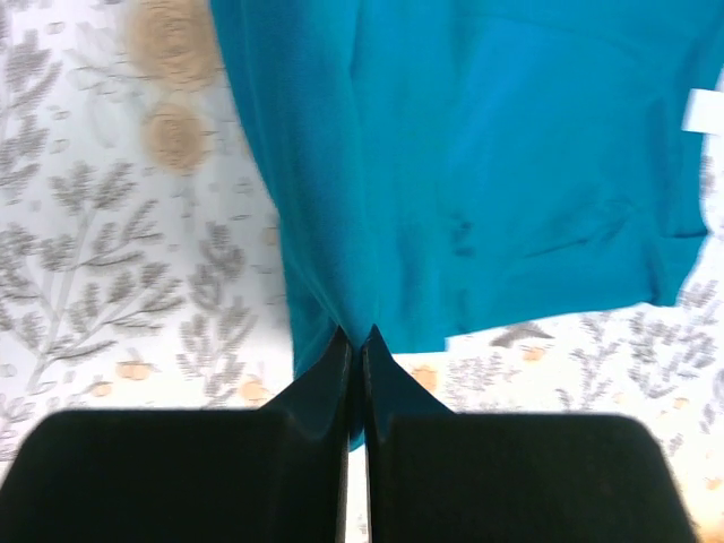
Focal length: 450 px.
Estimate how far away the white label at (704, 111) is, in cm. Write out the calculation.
Real size ≈ 2.5 cm
Edge pixels: (702, 132), (708, 90)
Size in the image = √((708 - 702)² + (132 - 90)²) = 42 px
Depth = focal length · real size / size in the image = 450 · 2.5 / 42 = 26.8 cm
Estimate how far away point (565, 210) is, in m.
0.275
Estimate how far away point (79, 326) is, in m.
0.217
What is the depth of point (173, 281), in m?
0.224
